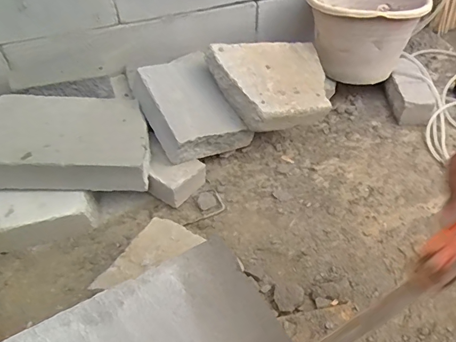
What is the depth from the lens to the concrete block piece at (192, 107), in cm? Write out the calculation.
Edge pixels: (164, 63), (216, 154)
Real size across the view ≈ 23.3 cm
Size in the image = √((216 - 164)² + (154 - 63)²) = 105 px
Focal length ≈ 420 px
Distance from the camera = focal length × real size / size in the image = 420 × 23.3 / 105 = 93.2 cm
